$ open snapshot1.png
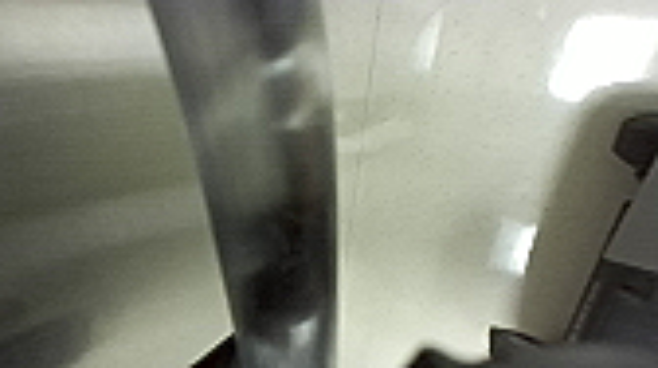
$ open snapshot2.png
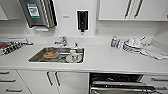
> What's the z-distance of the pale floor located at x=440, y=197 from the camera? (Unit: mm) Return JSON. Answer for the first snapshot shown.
{"result_mm": 821}
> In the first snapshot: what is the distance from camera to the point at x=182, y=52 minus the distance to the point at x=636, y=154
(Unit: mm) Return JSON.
{"result_mm": -412}
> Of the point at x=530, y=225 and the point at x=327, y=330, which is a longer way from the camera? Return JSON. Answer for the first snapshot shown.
{"result": "point at x=530, y=225"}
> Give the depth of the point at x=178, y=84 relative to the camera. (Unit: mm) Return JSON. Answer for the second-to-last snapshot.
{"result_mm": 88}
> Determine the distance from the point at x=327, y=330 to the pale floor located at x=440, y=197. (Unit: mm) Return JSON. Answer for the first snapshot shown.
{"result_mm": 759}
